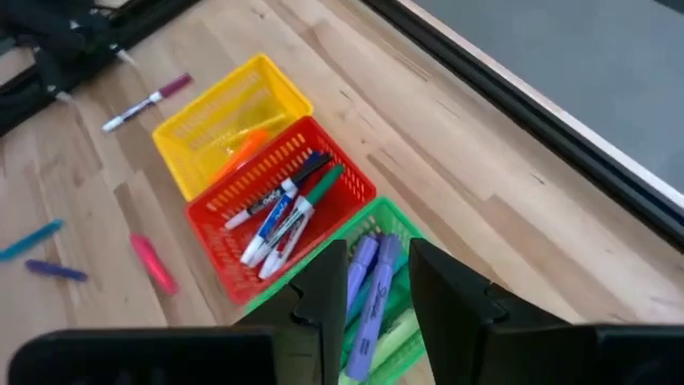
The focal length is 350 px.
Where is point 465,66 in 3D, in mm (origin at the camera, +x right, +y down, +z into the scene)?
(128, -137, 377)

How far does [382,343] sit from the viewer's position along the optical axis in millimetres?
282

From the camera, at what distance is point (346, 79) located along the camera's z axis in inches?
16.61

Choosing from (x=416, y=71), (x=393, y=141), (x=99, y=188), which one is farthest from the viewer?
(x=99, y=188)

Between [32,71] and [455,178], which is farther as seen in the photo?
[32,71]

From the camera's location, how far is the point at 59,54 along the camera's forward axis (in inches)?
19.28

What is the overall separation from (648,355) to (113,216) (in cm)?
49.2

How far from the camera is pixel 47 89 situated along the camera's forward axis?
0.493m

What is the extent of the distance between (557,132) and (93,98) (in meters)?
0.608

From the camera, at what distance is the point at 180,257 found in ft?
1.228

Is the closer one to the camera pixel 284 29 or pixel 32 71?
pixel 284 29

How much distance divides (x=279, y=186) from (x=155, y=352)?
0.315 m

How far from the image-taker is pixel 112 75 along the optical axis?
1.692 feet

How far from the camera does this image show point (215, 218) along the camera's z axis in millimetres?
351

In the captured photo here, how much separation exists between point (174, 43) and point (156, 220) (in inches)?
11.20

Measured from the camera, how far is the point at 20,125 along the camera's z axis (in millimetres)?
514

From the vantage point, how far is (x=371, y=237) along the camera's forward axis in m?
0.301

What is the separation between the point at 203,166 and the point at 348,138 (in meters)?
0.175

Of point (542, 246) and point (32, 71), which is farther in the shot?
point (32, 71)

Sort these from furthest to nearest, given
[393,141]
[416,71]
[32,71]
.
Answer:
[32,71]
[416,71]
[393,141]

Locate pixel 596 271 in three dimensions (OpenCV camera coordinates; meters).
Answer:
(0.209, 0.067, 0.288)

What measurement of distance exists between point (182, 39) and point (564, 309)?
0.587m

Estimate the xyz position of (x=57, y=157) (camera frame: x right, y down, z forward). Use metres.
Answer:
(-0.402, -0.047, 0.473)

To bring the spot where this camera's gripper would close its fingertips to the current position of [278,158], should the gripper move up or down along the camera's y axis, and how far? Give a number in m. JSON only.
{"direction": "up", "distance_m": 0.052}

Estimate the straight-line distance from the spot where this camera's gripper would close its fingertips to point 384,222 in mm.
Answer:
199

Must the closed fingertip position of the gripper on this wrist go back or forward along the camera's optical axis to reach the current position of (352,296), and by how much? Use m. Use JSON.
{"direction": "forward", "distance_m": 0.180}

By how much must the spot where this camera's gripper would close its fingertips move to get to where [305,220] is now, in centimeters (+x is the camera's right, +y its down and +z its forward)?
(-5.3, 1.0, 23.6)
